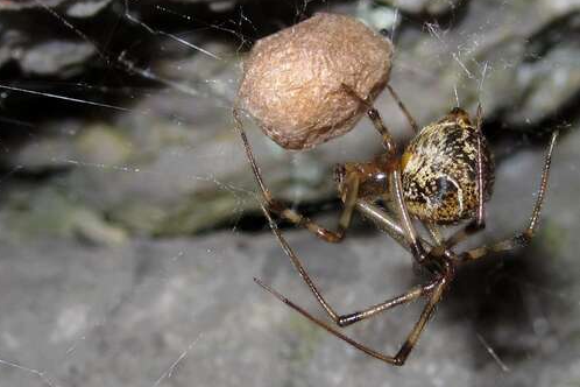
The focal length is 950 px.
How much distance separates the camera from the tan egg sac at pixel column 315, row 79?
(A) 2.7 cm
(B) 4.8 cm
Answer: B
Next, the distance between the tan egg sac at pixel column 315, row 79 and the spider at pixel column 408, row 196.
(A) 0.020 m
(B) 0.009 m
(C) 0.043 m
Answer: B
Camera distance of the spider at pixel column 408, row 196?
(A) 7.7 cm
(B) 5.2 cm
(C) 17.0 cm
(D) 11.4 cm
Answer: B
